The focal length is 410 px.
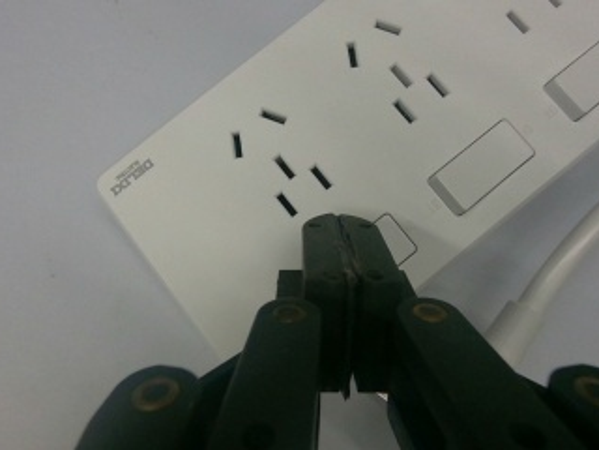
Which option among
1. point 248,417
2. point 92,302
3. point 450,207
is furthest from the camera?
point 92,302

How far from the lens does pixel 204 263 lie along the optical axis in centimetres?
11.5

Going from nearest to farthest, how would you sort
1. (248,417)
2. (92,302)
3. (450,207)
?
(248,417) → (450,207) → (92,302)

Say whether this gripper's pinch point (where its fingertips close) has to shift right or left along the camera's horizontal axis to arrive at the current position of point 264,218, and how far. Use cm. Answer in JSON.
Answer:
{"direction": "left", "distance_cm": 1.9}

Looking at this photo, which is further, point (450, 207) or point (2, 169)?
point (2, 169)

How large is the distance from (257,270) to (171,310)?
4.4cm

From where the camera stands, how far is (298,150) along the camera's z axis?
117mm

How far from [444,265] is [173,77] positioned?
116 mm

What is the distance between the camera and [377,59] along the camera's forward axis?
0.391 feet

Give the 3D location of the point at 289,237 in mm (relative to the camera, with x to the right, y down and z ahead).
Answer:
(-3, 3, 114)

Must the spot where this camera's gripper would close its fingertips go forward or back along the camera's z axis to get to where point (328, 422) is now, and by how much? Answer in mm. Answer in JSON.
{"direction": "forward", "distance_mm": 19}

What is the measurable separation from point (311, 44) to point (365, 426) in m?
0.121

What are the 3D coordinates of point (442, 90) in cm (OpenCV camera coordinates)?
(4.1, -3.9, 11.7)

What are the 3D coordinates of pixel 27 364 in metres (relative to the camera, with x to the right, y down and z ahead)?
(-0.094, 0.048, 0.139)

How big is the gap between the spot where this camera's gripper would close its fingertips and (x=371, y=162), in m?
0.029

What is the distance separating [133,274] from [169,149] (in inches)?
1.94

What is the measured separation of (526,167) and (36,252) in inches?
6.41

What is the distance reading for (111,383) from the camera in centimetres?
13.7

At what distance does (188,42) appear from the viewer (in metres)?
0.152

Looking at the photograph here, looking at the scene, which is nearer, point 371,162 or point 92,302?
point 371,162

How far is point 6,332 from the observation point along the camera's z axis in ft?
0.463

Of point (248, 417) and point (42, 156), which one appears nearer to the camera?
point (248, 417)

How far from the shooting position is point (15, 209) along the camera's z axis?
147mm

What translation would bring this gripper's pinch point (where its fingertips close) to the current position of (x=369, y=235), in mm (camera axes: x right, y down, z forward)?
(6, -6, -24)

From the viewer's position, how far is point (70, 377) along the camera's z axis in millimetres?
138

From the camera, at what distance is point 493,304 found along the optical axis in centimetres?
13.4

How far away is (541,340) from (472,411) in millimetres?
99
